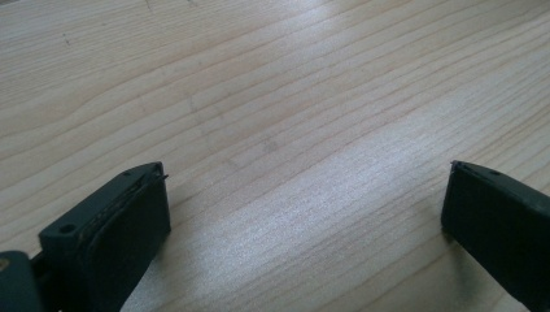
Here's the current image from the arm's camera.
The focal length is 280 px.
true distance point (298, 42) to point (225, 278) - 107 mm
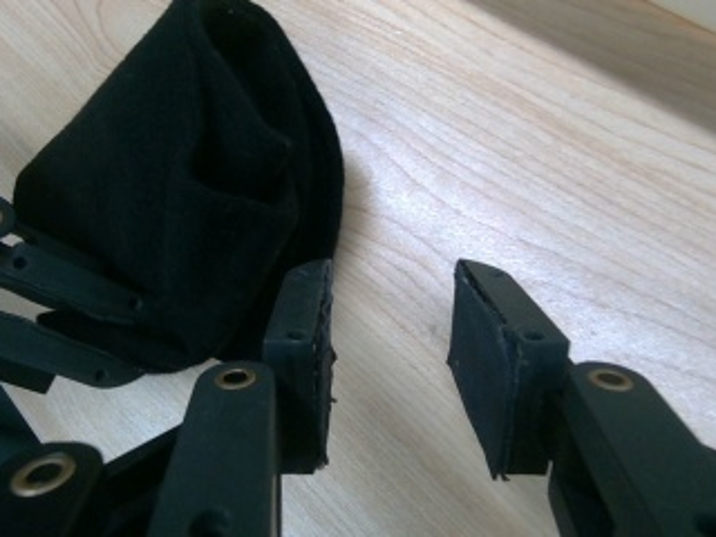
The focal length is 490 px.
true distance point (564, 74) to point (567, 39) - 12 mm
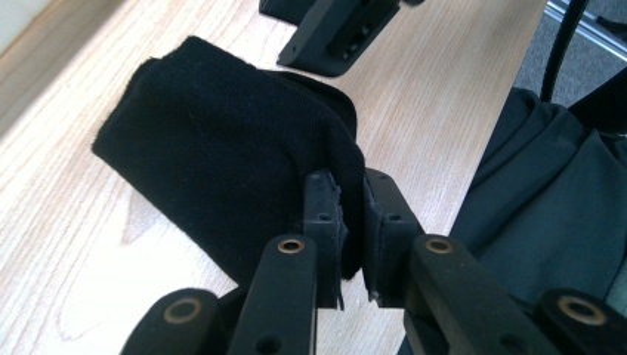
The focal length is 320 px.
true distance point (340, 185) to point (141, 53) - 126 mm
